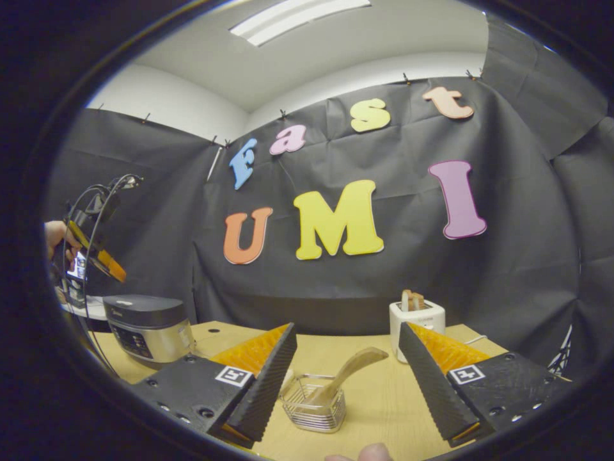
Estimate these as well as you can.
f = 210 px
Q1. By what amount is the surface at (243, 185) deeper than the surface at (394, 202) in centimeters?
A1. 53.3

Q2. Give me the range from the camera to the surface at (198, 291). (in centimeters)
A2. 116.4

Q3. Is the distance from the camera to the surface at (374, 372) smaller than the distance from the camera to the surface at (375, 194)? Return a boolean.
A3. true

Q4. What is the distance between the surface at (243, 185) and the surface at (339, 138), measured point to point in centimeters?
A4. 63.1

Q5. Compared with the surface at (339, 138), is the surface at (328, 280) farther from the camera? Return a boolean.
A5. false

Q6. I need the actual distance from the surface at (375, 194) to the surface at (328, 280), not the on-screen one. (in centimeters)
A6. 38.8

